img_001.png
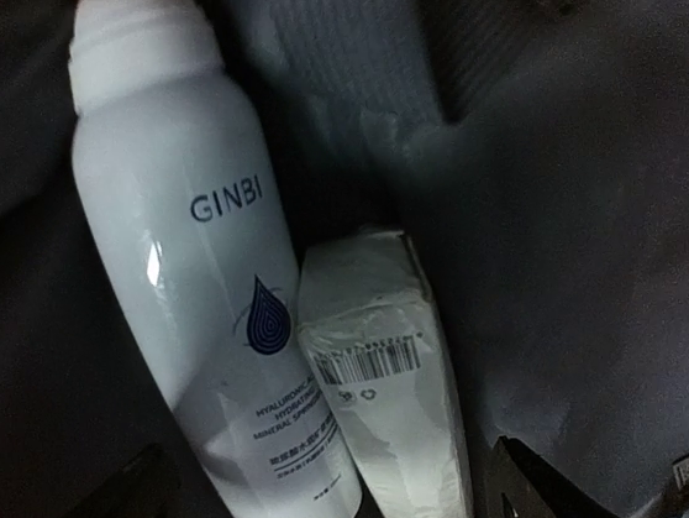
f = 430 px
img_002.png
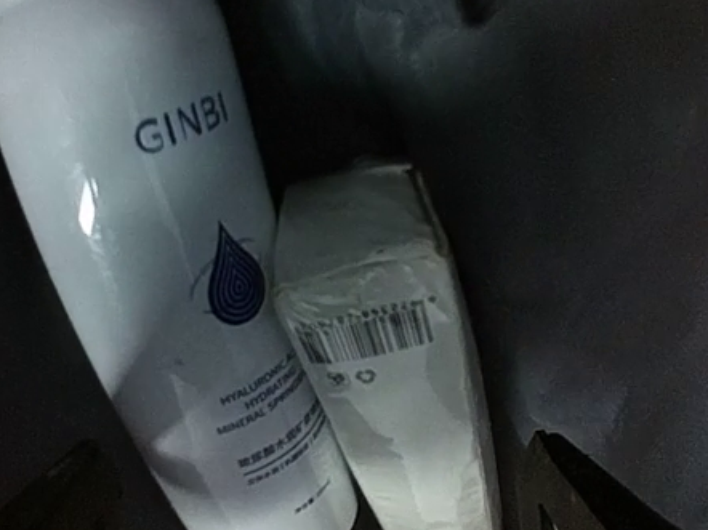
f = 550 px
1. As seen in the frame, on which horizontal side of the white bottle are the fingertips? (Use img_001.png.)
right
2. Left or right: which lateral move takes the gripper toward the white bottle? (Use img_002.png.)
left
